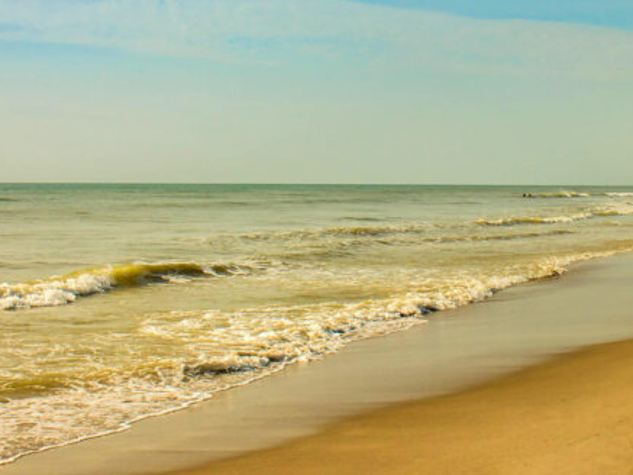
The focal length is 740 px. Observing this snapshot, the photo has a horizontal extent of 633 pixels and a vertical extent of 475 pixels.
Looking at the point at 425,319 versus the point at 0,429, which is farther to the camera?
the point at 425,319

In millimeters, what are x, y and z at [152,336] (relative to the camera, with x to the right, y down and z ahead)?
(-2584, 1595, 11685)

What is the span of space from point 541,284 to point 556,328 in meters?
6.30

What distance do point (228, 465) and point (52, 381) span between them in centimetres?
387

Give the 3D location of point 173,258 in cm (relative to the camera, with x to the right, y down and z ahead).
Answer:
(-475, 75, 2457)

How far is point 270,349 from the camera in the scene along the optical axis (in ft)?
34.4

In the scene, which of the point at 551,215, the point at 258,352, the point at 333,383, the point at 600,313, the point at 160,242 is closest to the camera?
the point at 333,383

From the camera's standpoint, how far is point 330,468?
5650 millimetres

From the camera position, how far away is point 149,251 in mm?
27373

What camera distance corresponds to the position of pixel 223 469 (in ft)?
18.9

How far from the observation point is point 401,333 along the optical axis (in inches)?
471

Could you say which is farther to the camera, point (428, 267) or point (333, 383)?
point (428, 267)

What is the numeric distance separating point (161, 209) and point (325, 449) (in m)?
61.0

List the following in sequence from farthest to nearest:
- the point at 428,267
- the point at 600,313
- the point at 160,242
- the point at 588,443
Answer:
the point at 160,242
the point at 428,267
the point at 600,313
the point at 588,443

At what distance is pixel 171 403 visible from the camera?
7.99 metres

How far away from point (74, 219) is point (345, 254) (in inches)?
1085

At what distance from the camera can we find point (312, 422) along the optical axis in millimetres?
7066

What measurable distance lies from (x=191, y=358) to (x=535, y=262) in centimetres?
1534

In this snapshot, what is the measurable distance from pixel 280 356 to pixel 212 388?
5.79 ft

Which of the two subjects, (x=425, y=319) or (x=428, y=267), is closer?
(x=425, y=319)

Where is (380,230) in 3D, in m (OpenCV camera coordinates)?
(3.43, -0.27, 39.32)

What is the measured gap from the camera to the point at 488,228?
42727 mm

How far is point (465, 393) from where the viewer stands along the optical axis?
7.96 metres
